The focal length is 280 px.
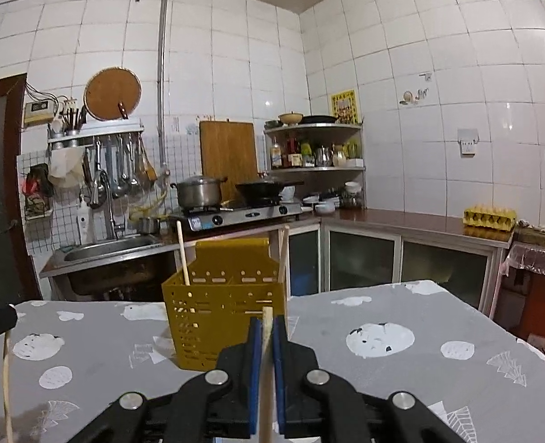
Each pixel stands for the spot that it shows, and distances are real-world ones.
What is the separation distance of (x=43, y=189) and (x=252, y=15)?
6.976 feet

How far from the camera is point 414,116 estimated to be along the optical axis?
5.397ft

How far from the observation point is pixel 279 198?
70.28 inches

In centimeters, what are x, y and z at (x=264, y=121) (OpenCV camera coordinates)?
(-5.9, -80.4, 211.9)

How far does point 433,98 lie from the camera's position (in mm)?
1497

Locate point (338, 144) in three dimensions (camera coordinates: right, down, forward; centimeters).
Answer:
(52.5, -62.3, 212.7)

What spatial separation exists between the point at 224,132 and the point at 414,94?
4.498 ft

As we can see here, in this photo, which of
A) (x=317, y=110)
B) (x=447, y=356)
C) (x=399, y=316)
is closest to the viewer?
(x=447, y=356)

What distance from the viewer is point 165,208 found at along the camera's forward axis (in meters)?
1.687

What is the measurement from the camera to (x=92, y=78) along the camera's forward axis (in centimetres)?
129.0

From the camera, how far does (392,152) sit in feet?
6.047

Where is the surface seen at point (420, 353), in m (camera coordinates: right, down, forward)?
(0.220, 0.185, 0.330)

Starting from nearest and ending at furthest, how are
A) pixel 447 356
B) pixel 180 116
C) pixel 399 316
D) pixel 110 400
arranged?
pixel 110 400 < pixel 447 356 < pixel 399 316 < pixel 180 116

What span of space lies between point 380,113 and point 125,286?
198.8 centimetres

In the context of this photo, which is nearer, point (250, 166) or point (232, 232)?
point (232, 232)

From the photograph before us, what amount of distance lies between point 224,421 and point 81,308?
632 millimetres

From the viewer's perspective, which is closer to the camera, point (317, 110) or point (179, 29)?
point (179, 29)

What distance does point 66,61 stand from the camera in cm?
117.6

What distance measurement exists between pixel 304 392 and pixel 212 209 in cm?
145.4

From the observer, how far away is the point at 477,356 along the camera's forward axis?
0.287 metres

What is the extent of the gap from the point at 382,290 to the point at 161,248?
92.1cm

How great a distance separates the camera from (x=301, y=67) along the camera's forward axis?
2.318 metres

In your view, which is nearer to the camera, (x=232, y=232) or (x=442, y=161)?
(x=232, y=232)
